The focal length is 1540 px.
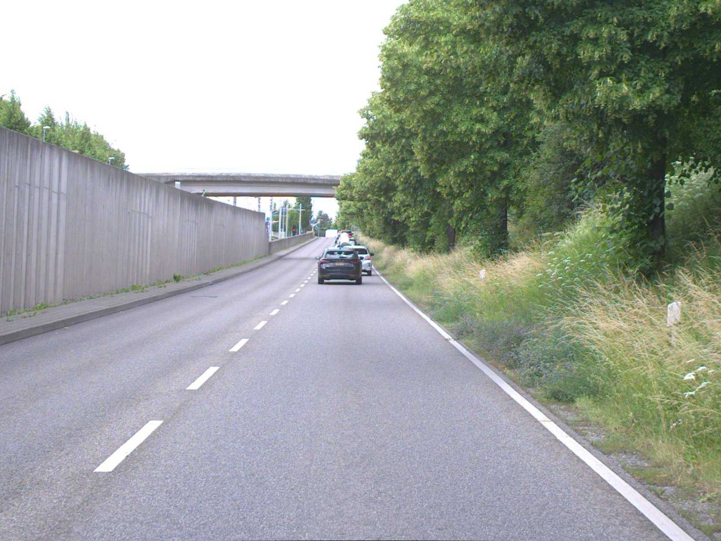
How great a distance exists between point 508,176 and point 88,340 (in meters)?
18.1

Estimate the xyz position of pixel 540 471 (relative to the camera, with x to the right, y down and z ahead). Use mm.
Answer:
(1259, 1394, 10809)

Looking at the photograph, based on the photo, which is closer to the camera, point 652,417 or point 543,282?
point 652,417

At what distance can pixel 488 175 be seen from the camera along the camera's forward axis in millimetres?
39333

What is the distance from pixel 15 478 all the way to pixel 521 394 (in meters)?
7.35

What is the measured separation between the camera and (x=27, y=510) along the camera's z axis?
897cm

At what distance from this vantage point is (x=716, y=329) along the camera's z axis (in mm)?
11153

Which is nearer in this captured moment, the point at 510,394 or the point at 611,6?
the point at 510,394

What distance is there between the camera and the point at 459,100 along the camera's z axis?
39.8 m

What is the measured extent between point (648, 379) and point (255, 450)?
361 cm

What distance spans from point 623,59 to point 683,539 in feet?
34.8

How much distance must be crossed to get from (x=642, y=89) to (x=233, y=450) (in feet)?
26.9

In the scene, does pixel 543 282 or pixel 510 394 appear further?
pixel 543 282

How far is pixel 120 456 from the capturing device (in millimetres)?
11325

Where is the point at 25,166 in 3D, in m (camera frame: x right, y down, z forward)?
(-6.02, -1.86, 27.77)

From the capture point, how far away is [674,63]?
18.3 meters

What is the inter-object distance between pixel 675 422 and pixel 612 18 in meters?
7.38

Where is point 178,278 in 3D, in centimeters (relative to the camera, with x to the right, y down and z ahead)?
(-619, 26, 5240)

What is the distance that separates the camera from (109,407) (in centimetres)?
1455

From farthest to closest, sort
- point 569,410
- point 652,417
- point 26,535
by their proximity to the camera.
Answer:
point 569,410 → point 652,417 → point 26,535

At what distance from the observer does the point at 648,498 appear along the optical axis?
967cm

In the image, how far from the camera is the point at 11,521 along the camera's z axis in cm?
860

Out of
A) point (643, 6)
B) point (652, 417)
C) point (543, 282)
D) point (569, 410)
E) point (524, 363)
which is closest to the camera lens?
point (652, 417)
